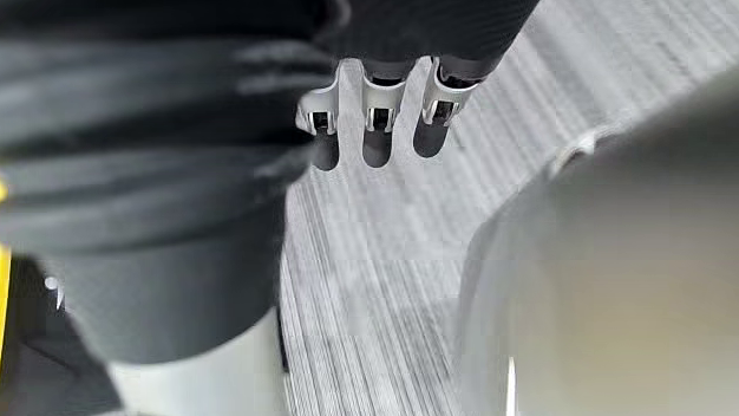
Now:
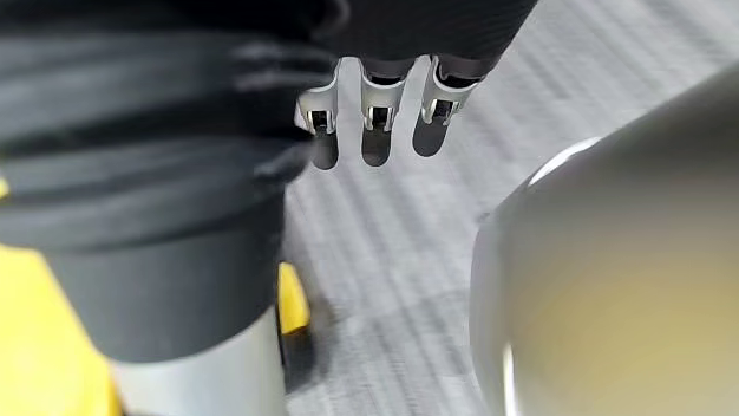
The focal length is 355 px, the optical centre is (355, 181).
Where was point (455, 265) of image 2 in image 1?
[332, 284]
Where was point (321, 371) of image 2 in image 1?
hidden
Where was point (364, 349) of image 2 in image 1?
hidden
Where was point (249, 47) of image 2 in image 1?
on the gripper
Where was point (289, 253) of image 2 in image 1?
hidden
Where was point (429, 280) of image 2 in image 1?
[311, 296]
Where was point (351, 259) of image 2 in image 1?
hidden
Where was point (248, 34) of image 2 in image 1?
on the gripper
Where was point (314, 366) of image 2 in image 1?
hidden
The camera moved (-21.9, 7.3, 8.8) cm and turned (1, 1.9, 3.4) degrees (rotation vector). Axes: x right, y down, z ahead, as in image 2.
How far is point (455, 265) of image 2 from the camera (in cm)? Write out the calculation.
Match in image 1: (332, 284)
Lens distortion: small
Corrected for the turn = (332, 284) rotated by (-1, -1.9, -3.4) degrees = (326, 293)
Shift in x = 326 - 455 = -129 px
Pixels from centre = 326 - 355 = -29 px
Depth = (focal length * move right - pixels from centre * move ahead) / shift = (355 * (-21.9) - (-29) * 8.8) / (-129) = (-7774.5 - (-255.2)) / (-129) = -7519.3 / (-129) = 58.3 cm
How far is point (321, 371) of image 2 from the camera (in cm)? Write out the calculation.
Match in image 1: hidden, so can't triangulate
Depth by eye ≈ 63.5 cm
